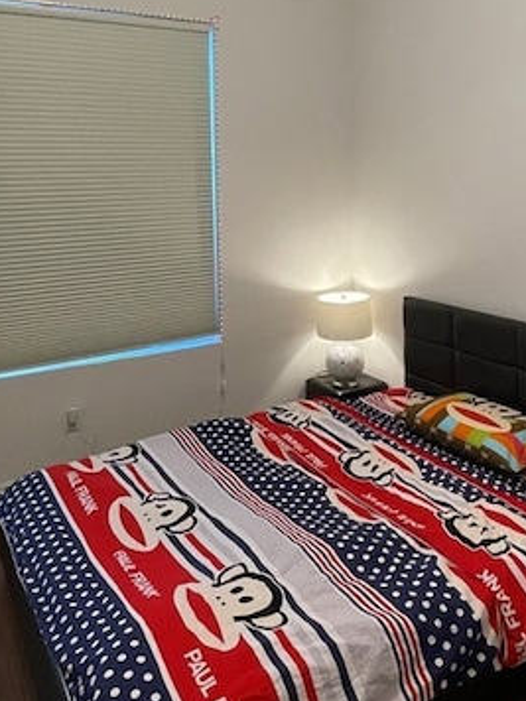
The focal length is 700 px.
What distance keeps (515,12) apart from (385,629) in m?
2.42

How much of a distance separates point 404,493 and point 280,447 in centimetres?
57

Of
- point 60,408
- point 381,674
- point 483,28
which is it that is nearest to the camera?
point 381,674

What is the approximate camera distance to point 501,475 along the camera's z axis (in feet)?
8.58

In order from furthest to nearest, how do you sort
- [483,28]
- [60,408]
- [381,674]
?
[60,408], [483,28], [381,674]

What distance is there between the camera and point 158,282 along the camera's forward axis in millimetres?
3560

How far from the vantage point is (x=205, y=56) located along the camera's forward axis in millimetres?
3360

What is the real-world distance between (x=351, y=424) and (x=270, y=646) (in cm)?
141

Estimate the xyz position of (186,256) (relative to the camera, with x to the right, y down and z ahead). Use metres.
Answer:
(-0.39, -0.51, 3.60)

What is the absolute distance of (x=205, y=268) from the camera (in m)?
3.67

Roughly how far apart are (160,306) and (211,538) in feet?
5.21

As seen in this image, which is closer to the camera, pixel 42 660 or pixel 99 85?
pixel 42 660

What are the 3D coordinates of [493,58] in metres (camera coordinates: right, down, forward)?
(1.05, -1.33, 2.90)

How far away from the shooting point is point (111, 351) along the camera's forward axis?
3.54 metres

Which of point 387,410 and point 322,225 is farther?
point 322,225

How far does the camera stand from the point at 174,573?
6.87ft

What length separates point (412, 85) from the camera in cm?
338

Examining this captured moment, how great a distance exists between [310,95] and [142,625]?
2.79 metres

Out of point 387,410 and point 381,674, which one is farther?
point 387,410

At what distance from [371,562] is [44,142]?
2.24 meters

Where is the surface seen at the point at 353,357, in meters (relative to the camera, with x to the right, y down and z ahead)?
(0.48, 0.00, 3.72)

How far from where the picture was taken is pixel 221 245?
143 inches

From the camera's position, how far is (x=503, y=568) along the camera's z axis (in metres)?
2.08
